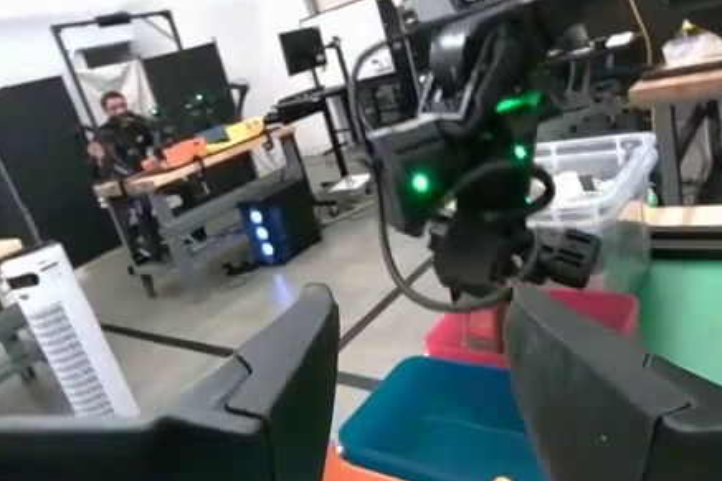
TCP vertical move in camera frame for the orange bin seen at (352, 480) ... down
the orange bin seen at (352, 480) horizontal side vs hand ... left
depth reading for the orange bin seen at (352, 480) ... 0.43m
